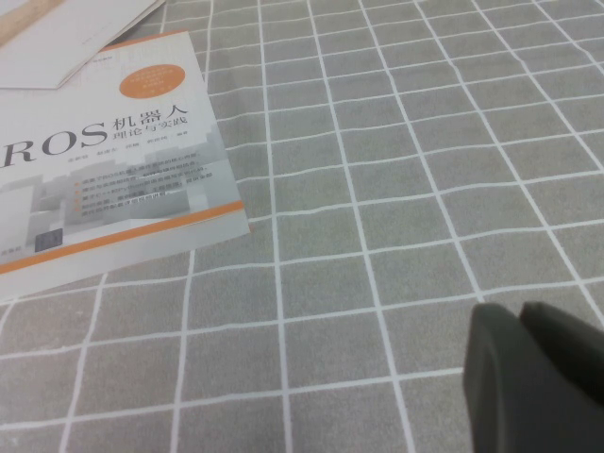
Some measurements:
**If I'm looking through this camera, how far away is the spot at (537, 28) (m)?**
As far as I can tell, the spot at (537, 28) is 0.43 m from the camera.

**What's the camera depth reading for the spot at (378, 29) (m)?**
From the lens, the spot at (378, 29) is about 0.46 m away.

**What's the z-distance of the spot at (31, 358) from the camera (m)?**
Along the camera's viewing axis, the spot at (31, 358) is 0.27 m out.

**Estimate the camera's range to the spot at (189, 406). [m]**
The picture puts the spot at (189, 406) at a depth of 0.24 m.

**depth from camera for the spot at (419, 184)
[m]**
Measured from the camera, the spot at (419, 184) is 0.32 m away.

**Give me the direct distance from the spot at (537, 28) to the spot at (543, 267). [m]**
The Euclidean distance from the spot at (537, 28) to the spot at (543, 267) measures 0.24 m.

